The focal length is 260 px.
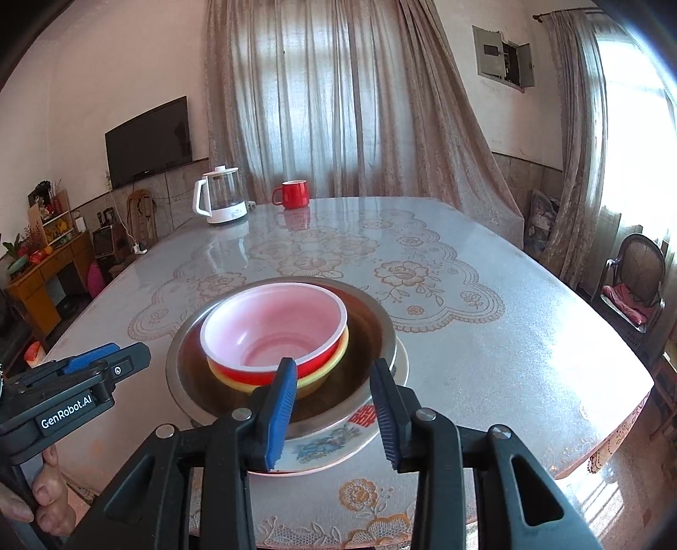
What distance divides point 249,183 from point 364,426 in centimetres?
204.7

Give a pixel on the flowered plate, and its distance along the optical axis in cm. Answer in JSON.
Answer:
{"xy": [325, 449], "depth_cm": 14.0}

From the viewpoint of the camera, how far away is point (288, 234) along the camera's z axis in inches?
23.41

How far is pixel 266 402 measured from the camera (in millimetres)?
84

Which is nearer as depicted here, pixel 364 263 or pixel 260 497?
pixel 260 497

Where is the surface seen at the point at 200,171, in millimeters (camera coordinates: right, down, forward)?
(-1090, -1025, 1772)

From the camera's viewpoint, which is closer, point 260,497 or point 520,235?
point 260,497

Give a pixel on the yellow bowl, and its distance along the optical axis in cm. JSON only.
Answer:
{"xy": [315, 379], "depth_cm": 16.0}

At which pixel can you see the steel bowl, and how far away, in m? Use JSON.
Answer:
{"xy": [381, 317], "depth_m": 0.202}

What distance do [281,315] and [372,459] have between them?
14.8cm

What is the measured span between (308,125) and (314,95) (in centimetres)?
24.7

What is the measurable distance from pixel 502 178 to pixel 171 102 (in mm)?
2726

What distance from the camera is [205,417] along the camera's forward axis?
0.125 meters

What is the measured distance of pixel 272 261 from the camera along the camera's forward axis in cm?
46.7

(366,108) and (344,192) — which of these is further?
(344,192)

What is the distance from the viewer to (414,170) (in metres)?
1.673

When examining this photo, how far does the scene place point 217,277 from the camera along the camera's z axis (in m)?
0.431

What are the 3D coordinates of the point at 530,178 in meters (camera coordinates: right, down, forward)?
(2.035, -1.210, 1.885)

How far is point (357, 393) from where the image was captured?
0.478 ft

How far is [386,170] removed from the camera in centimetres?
174.6

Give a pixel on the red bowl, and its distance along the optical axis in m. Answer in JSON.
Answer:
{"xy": [270, 326], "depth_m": 0.236}
